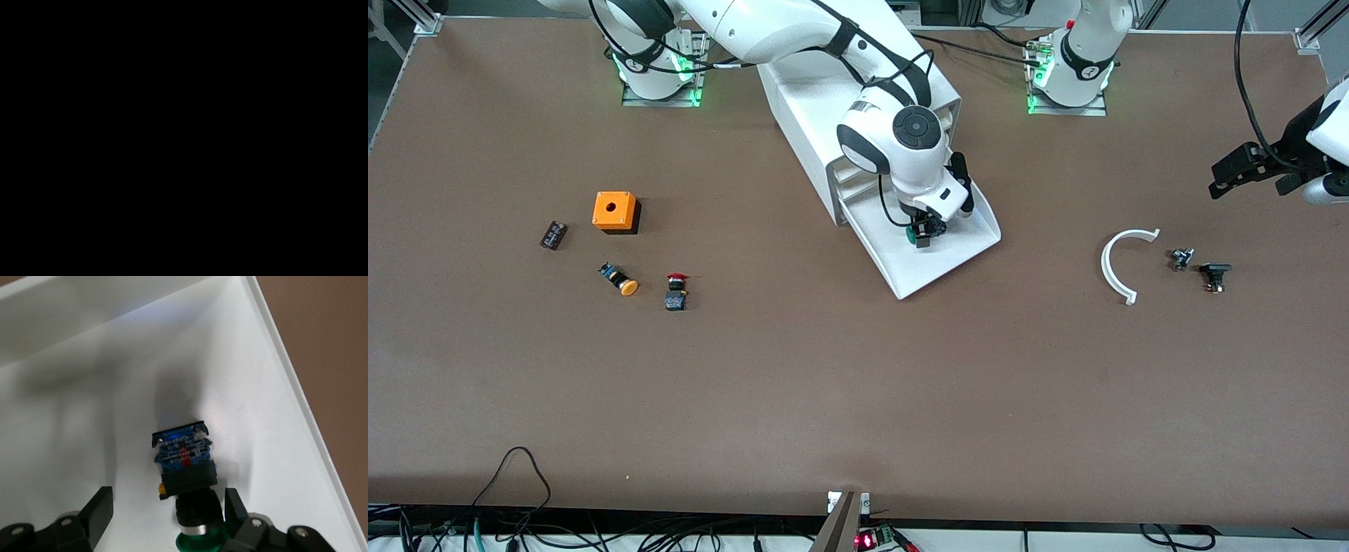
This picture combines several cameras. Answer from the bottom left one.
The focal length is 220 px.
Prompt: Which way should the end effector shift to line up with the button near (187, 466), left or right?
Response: Right.

